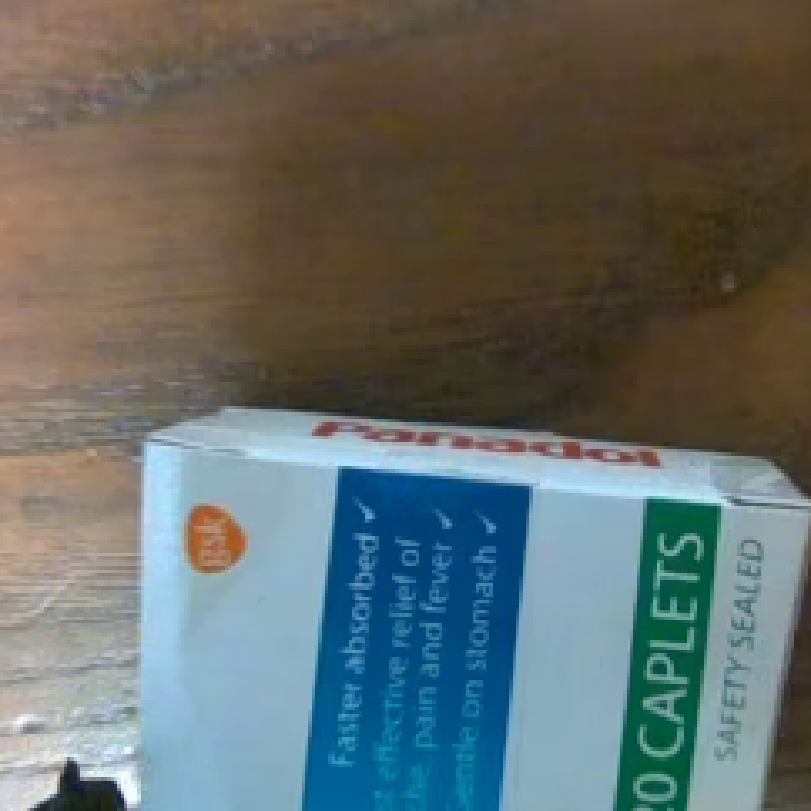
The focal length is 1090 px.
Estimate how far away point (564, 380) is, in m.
0.108
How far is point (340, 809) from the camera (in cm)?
8.3
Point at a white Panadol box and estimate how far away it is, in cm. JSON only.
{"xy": [470, 611], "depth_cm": 8.2}
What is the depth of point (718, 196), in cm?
10.5
